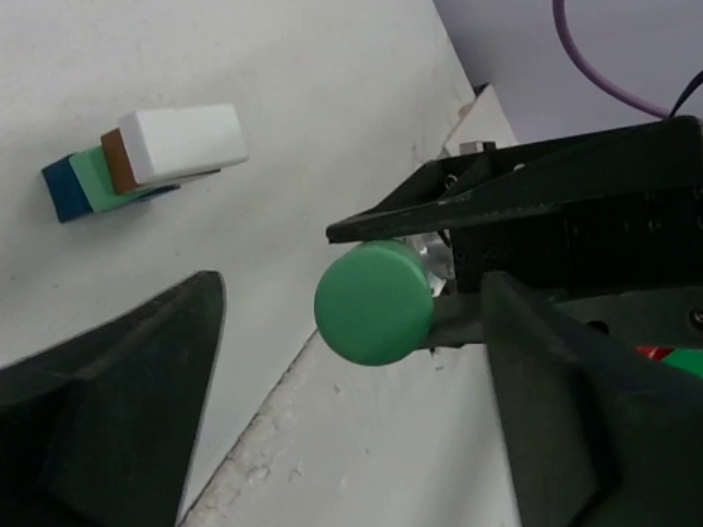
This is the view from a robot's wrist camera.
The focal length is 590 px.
Query: In a frame centered on the round green block at <373, 298> with image x pointing right, is the x coordinate of the blue block at <69, 197> negative or positive?
A: positive
B: negative
Result: B
Query: In the image, which direction should the blue block at <69, 197> be nudged to increase its distance from the round green block at <373, 298>, left or right?
A: right
B: left
Result: B
Query: Sweeping your gaze down the frame from its upper edge, which would you notice first, the round green block at <373, 298> or the blue block at <69, 197>?
A: the blue block
B: the round green block
Result: A
Query: If your eyes travel down the frame, which of the blue block at <69, 197> or the round green block at <373, 298> is the final one they meet?
A: the blue block
B: the round green block
Result: B
